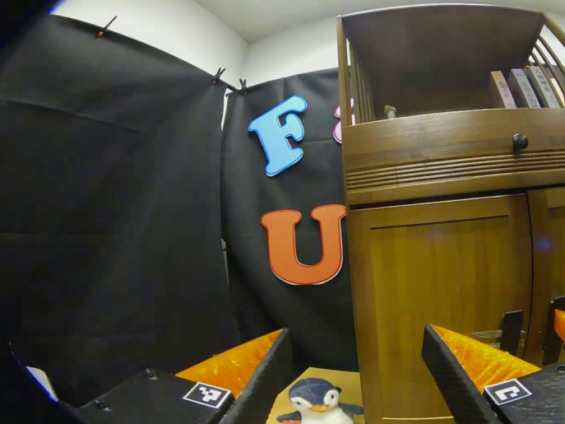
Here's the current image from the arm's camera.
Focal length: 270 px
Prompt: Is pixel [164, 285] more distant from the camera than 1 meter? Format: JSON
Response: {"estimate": false}

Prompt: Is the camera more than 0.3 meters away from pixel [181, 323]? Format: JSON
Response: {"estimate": true}

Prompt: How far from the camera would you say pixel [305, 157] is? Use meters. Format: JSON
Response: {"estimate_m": 0.908}

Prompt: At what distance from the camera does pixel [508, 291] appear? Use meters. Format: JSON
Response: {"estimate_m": 0.248}

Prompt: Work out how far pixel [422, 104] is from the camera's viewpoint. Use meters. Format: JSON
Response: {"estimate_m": 0.718}

